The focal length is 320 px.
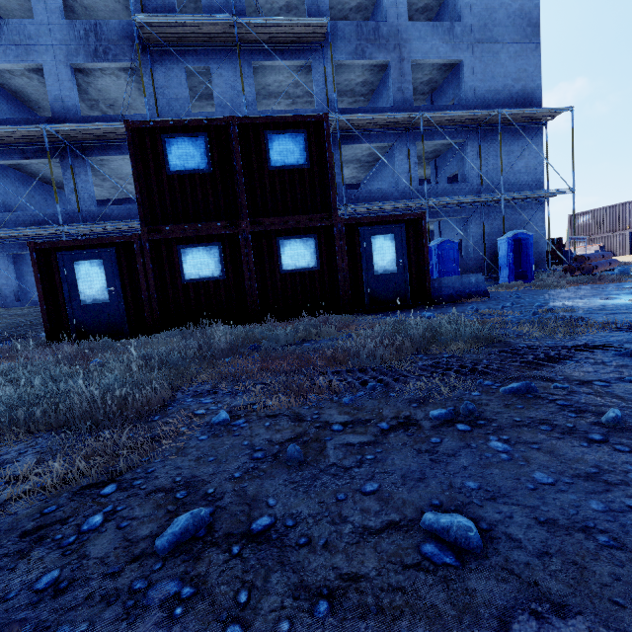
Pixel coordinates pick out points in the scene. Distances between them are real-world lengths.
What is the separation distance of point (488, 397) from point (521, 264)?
52.9 ft

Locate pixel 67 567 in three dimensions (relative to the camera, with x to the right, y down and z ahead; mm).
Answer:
(-968, 979, 1231)

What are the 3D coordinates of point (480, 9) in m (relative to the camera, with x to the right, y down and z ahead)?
(8.53, -15.90, 16.39)

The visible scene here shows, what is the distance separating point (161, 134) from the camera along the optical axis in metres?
7.60

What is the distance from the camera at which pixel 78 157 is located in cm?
1441

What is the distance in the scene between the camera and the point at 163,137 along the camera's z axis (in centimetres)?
761

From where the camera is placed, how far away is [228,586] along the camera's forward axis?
1083 millimetres

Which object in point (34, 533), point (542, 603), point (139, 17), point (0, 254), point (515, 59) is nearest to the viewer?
point (542, 603)

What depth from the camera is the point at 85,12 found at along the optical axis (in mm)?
16547

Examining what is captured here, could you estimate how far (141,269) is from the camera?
7.73 metres

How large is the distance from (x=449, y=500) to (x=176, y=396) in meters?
2.66

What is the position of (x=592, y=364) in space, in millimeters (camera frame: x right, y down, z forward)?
(2509, 444, 2873)

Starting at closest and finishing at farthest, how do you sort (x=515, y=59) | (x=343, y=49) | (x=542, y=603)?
(x=542, y=603), (x=343, y=49), (x=515, y=59)

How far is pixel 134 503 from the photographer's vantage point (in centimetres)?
158

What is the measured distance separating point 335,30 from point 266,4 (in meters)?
4.98

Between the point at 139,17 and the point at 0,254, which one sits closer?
the point at 139,17

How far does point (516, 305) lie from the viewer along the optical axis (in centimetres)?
725

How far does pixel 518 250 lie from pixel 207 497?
17.9 meters

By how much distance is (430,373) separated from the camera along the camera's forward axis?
305 centimetres

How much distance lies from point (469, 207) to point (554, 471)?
18.6 meters

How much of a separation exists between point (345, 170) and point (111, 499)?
22430mm

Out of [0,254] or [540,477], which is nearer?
[540,477]

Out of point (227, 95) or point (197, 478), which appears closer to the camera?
point (197, 478)
